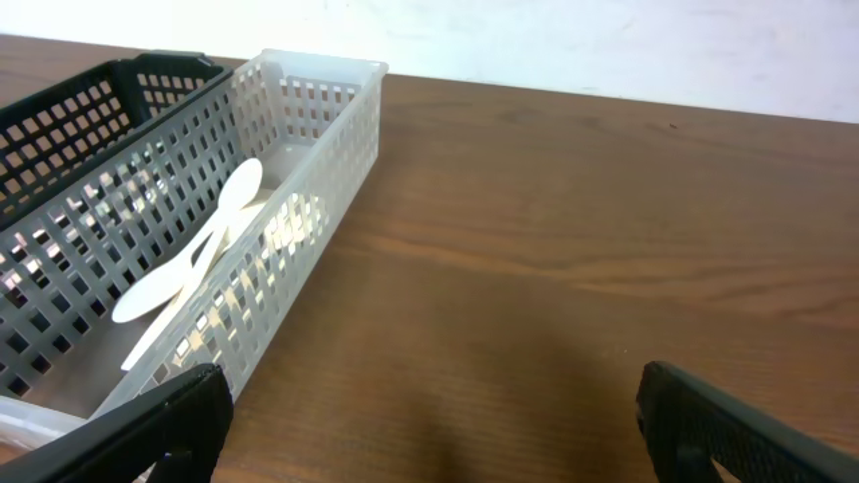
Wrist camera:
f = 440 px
The white spoon at [156, 287], relative to the gripper: left side or right side?
Answer: Left.
